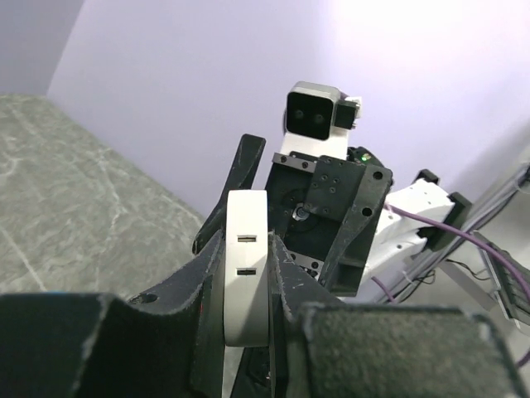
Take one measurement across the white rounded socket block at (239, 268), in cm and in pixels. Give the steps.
Actual size ≈ 1.2 cm
Endpoints: (225, 268), (266, 268)
Apparent size = 266 − 225 = 41 px
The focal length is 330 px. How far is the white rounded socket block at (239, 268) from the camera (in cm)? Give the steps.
Depth = focal length × actual size / apparent size = 330 × 1.2 / 41 = 9.7 cm
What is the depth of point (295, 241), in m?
0.278
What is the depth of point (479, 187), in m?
0.720
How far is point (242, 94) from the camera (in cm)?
73.9
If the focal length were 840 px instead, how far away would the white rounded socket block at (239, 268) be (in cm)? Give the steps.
Depth = focal length × actual size / apparent size = 840 × 1.2 / 41 = 24.6 cm
